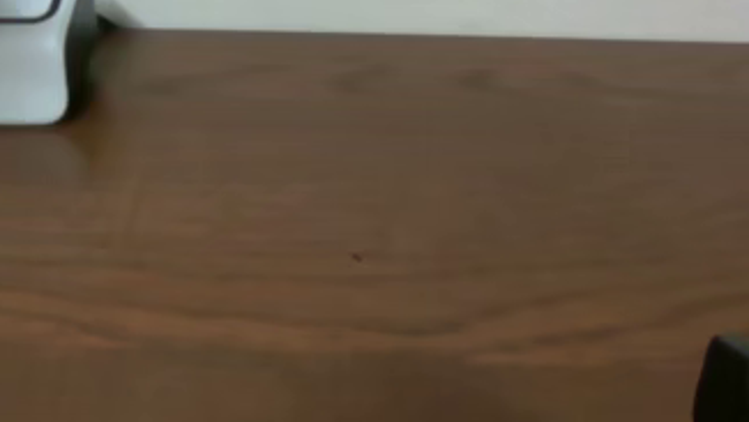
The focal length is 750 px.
Tell me which way, left or right, the TCP should go for the small white box-shaped barcode scanner. left
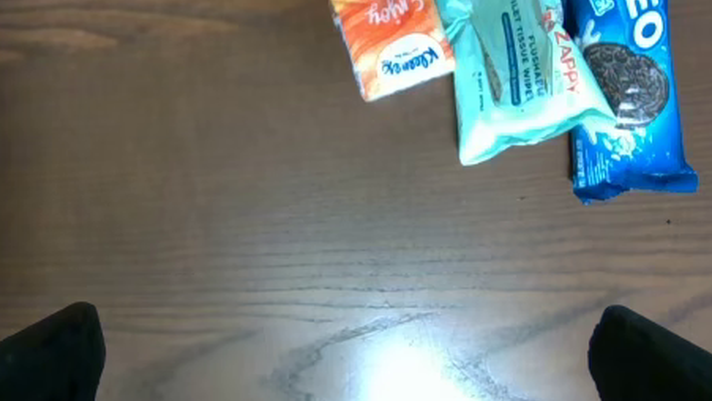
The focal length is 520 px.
Tell me which way, left or right, the TCP should go for the blue Oreo pack at x=629, y=153. right
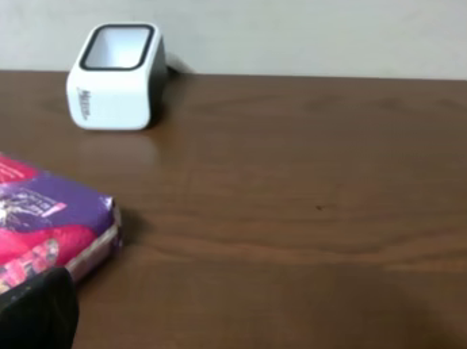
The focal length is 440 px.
Tell me which way, left or right, the TCP should go for the small white box-shaped barcode scanner. left
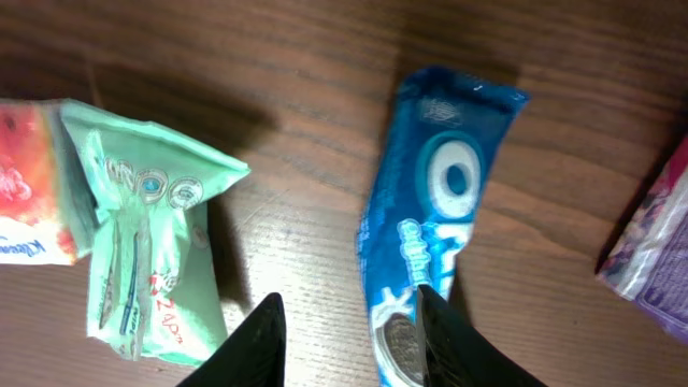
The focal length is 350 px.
Tell me which way, left or right, the TCP should go for the packet at x=457, y=111. right
